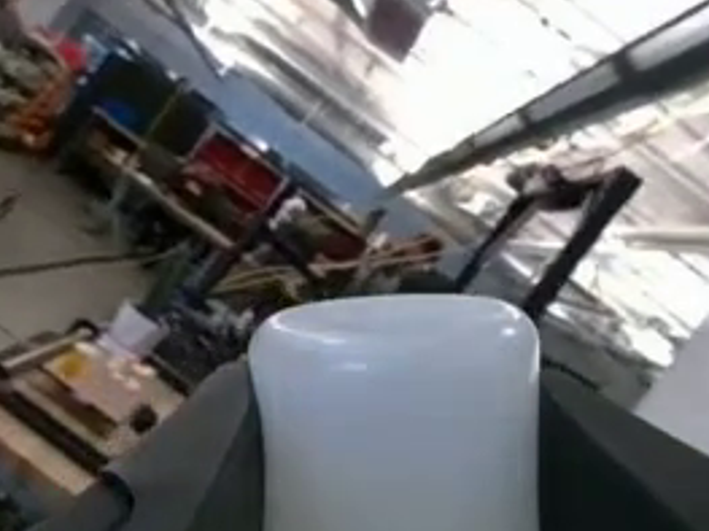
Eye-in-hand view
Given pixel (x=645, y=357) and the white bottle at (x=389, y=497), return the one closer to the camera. The white bottle at (x=389, y=497).
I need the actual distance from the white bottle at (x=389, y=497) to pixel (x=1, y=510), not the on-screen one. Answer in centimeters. About 163.1 cm.
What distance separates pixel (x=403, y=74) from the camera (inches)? About 209.7 in.
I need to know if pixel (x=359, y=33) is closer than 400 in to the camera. Yes.
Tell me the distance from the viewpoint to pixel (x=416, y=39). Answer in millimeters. About 4938 mm.
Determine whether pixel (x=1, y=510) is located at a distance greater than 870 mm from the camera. Yes.
